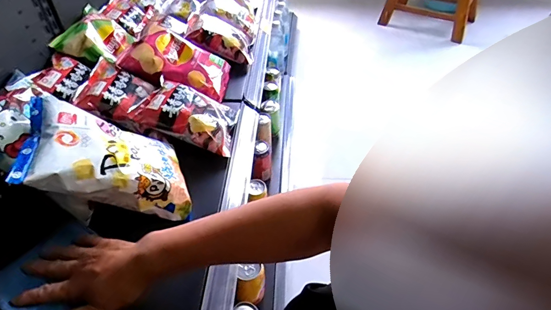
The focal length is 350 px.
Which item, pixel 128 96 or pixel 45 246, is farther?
pixel 128 96

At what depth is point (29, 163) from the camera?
401 millimetres

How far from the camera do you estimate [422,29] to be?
2.175 meters

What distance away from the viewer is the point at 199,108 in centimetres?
63.2

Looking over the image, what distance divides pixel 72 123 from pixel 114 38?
0.338 m

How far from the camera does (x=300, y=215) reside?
37.8cm

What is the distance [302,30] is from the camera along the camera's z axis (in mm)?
2150

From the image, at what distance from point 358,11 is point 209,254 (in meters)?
2.142

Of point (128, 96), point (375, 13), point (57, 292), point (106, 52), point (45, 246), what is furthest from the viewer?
point (375, 13)

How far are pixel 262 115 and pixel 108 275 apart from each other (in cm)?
70.2

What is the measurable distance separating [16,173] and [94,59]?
370 mm

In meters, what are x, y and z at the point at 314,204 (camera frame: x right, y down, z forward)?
(0.040, 0.052, 0.371)

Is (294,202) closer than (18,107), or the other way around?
(294,202)

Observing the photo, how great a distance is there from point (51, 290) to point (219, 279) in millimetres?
199

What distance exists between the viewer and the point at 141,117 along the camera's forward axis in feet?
1.956

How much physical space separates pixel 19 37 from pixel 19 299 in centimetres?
41.6

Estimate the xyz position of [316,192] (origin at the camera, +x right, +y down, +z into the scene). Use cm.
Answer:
(4.4, 4.0, 37.8)

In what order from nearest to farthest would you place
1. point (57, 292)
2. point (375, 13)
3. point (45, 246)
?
point (57, 292) < point (45, 246) < point (375, 13)

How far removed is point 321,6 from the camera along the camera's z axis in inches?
91.06

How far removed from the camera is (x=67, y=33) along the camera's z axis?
67.1 centimetres

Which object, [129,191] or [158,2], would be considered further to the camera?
[158,2]

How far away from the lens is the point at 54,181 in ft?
1.352

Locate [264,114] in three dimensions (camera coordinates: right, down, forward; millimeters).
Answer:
(-33, -121, 1050)
